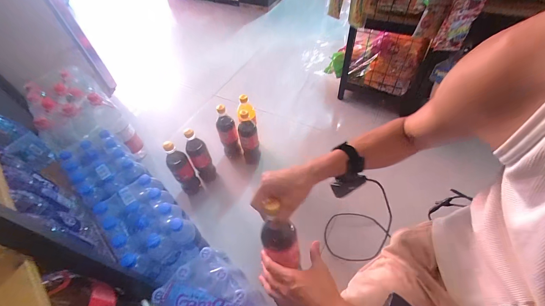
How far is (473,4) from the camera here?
678mm

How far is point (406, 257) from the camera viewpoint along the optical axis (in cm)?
44.3

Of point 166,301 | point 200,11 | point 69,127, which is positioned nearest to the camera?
point 166,301

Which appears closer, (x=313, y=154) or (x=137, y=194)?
(x=137, y=194)

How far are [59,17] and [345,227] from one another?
4.188ft

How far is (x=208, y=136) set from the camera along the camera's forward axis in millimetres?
1456

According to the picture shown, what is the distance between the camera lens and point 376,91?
1.086m

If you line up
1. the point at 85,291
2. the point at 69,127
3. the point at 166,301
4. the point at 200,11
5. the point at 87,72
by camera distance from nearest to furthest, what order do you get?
1. the point at 85,291
2. the point at 166,301
3. the point at 69,127
4. the point at 87,72
5. the point at 200,11

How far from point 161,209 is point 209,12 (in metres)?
2.020

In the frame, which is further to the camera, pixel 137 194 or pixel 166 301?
pixel 137 194

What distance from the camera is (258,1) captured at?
1990mm

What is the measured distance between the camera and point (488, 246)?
0.365 meters

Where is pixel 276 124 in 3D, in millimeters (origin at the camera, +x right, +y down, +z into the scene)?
(20, -140, 1234)

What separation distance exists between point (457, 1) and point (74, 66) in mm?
1367

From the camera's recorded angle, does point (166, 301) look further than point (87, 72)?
No

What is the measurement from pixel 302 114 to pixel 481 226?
36.67 inches

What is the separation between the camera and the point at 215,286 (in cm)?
56.5

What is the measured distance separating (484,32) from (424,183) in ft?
1.773

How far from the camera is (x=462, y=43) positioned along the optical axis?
0.779 m

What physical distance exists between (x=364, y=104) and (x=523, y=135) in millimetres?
993

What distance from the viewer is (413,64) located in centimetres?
95.6

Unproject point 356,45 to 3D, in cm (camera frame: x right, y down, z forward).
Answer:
(33.1, -42.9, 98.6)

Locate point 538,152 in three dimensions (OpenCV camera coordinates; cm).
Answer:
(23.4, 0.0, 21.9)
